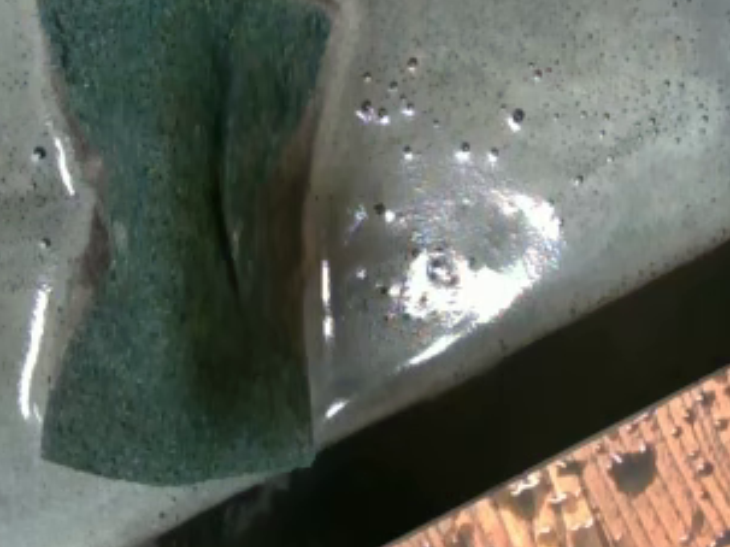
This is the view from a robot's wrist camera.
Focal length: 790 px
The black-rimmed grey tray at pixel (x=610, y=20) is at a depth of 0.167 meters.
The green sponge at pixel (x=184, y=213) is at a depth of 0.133 meters.
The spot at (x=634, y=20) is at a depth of 0.168 meters.
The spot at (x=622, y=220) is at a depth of 0.178 meters.
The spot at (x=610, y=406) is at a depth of 0.153 meters.
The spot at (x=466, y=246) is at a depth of 0.173 meters.
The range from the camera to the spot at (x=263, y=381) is 0.148 meters.
